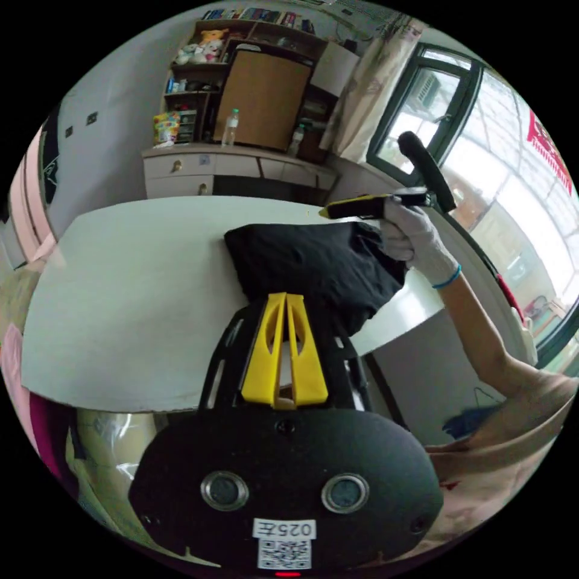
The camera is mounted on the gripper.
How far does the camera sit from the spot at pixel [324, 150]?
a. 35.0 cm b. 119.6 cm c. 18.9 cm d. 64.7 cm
b. 119.6 cm
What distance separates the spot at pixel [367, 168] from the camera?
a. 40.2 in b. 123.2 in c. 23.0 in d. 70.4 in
a. 40.2 in
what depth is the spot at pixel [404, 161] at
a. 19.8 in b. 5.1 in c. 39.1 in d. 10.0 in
c. 39.1 in
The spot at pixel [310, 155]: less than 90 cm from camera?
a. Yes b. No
b. No
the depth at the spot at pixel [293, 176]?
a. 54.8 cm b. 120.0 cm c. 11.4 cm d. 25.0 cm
b. 120.0 cm
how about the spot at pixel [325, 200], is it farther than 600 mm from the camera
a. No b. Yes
b. Yes
